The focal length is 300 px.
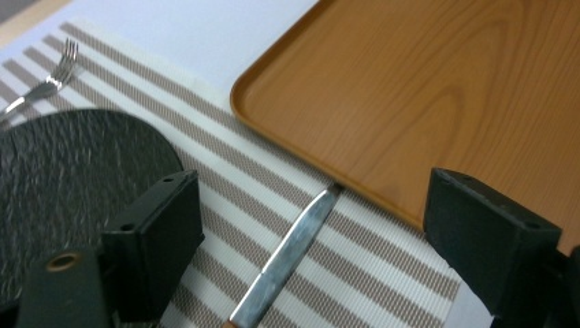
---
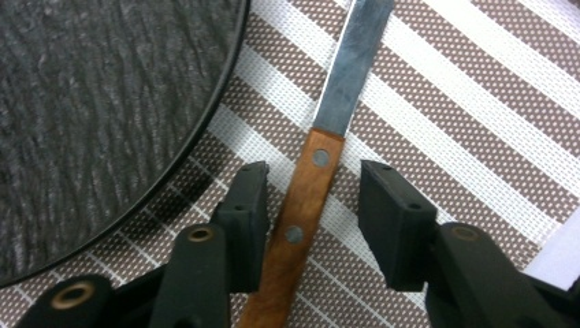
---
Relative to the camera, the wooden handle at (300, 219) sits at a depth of 3.7 in.
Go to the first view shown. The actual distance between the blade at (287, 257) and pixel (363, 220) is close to 2.1 in.
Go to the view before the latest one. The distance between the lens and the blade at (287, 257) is 7.1 in.
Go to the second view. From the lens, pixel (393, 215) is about 2.9 in away.
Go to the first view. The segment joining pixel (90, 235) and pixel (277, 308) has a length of 5.2 in.
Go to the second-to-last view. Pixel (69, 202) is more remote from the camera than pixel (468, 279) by 5.1 in.
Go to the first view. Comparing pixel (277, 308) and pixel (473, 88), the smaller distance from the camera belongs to pixel (277, 308).
